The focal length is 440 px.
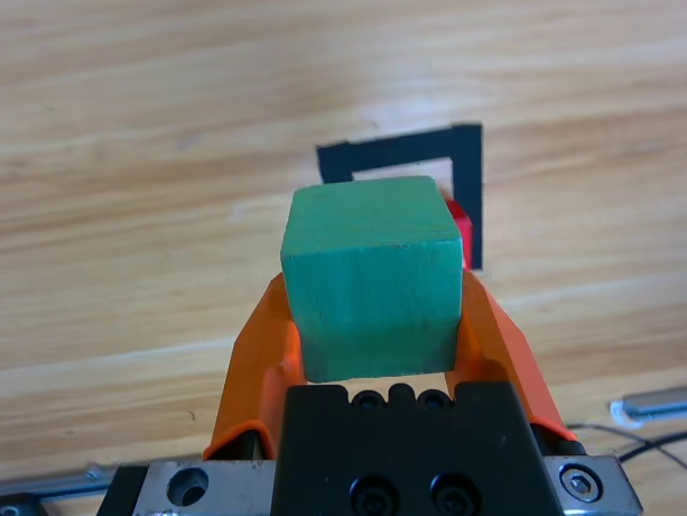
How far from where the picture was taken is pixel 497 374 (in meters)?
0.095

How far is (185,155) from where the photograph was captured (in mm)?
269

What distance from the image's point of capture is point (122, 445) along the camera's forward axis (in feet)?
1.219

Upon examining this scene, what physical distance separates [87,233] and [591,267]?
34.8 centimetres

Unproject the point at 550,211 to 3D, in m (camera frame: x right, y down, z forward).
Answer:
(0.139, -0.031, 0.294)

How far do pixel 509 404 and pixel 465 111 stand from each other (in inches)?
8.85

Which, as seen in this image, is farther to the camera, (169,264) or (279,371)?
(169,264)

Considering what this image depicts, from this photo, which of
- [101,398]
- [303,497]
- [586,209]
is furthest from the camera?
[101,398]

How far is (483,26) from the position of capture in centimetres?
24.5

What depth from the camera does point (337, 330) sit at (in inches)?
4.44

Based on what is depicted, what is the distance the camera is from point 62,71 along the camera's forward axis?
9.70 inches

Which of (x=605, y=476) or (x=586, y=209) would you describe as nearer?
(x=605, y=476)

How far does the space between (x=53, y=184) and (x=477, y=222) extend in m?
0.274

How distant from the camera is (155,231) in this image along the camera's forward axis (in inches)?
11.40

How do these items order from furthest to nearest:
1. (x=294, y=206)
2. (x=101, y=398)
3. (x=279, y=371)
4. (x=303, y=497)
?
(x=101, y=398) > (x=294, y=206) > (x=279, y=371) > (x=303, y=497)

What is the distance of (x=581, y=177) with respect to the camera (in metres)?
0.285

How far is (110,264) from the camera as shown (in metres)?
0.298

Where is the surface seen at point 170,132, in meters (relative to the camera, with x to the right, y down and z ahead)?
(-0.103, -0.075, 0.263)

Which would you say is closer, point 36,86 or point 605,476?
point 605,476

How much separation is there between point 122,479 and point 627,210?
0.327 meters

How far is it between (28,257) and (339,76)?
23.7cm

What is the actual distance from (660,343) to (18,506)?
54.2 cm

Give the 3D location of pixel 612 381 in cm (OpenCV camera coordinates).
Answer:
(22.3, 10.3, 36.2)
